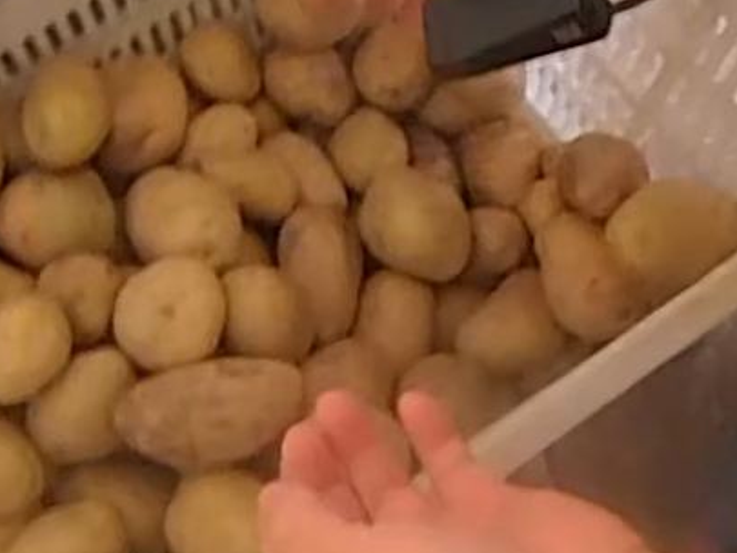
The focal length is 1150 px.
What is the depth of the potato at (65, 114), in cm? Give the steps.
Edges: (66, 56), (66, 171)
Real span ≈ 5.4 cm
Apparent span = 171 - 56 = 115 px
Depth = focal length × real span / apparent span = 1150 × 5.4 / 115 = 54.0 cm
